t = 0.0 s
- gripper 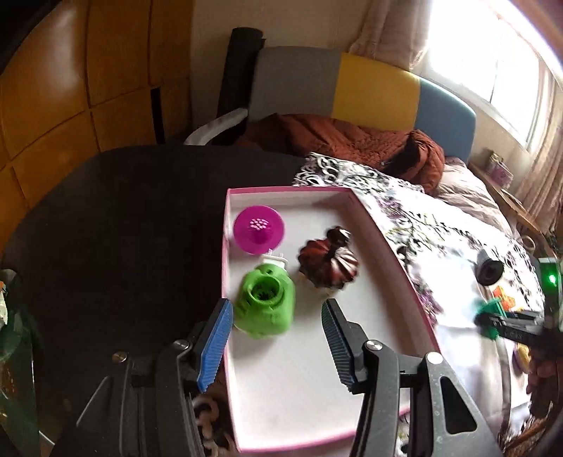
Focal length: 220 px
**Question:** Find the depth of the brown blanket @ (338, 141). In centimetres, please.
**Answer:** 64.8

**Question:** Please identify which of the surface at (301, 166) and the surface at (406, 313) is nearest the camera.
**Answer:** surface at (406, 313)

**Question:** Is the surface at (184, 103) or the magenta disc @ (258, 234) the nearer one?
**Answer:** magenta disc @ (258, 234)

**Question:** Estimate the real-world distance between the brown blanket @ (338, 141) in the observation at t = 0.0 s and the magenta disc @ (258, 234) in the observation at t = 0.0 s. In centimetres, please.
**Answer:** 57.5

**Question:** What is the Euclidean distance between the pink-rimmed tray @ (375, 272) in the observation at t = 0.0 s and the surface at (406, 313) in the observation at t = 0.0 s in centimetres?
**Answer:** 6.5

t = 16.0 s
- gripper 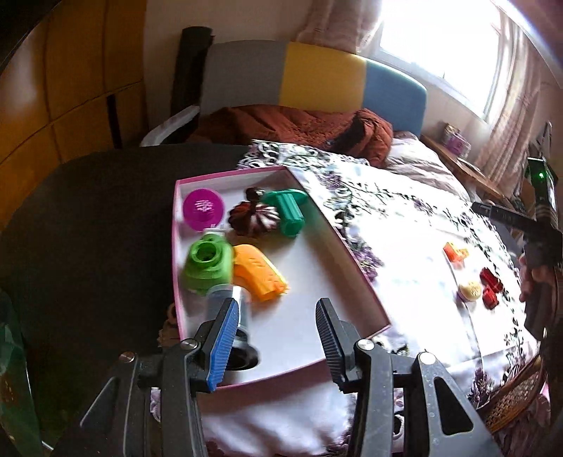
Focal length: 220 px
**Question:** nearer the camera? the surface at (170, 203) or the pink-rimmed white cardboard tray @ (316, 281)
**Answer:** pink-rimmed white cardboard tray @ (316, 281)

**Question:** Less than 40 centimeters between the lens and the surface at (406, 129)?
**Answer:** No.

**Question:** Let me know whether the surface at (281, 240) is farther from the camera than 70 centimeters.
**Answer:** No.

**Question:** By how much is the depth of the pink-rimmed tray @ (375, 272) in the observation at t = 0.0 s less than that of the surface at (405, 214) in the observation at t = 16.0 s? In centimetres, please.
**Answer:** 13.3

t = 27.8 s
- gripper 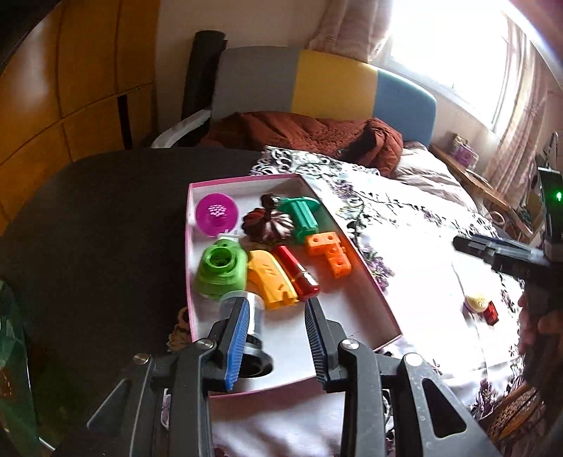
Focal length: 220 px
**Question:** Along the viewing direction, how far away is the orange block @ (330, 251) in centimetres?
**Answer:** 25.9

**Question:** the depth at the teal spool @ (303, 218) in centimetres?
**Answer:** 27.2

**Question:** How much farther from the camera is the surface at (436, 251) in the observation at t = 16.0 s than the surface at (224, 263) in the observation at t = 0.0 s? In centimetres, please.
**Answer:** 11.5

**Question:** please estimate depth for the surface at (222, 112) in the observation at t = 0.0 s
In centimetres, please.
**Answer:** 95.7

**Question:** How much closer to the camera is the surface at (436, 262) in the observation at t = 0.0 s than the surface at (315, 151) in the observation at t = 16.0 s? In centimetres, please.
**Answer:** 20.0

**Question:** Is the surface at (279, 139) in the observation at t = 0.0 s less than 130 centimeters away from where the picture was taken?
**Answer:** Yes.

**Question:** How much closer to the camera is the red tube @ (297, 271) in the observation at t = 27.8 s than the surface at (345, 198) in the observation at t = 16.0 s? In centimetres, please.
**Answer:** 14.3

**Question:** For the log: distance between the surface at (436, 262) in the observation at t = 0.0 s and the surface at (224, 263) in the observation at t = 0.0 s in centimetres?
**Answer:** 30.2

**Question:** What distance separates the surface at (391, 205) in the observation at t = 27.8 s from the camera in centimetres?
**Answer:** 40.1

